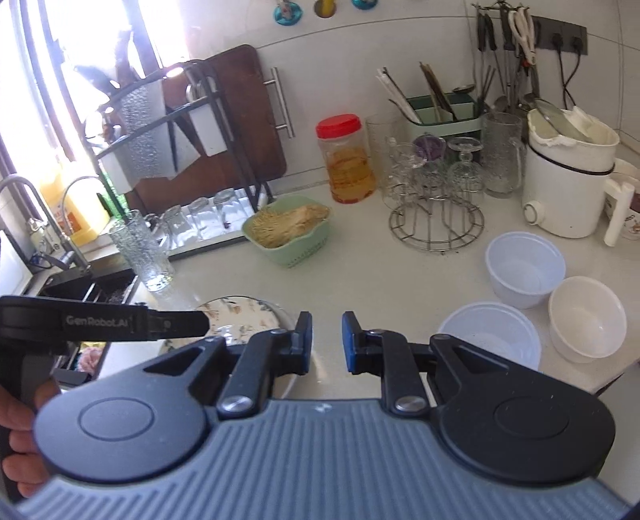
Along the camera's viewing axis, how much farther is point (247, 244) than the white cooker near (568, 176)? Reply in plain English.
Point (247, 244) is farther by 10.4 inches.
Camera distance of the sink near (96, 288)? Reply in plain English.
It's 26.1 inches away.
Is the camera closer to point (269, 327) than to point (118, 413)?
no
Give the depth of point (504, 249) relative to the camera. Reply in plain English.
Roughly 14.5 inches.
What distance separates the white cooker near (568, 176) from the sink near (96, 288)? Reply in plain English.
approx 43.3 inches
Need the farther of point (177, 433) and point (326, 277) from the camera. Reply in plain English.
The more distant is point (326, 277).
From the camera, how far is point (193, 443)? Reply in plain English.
That's 1.6 inches.
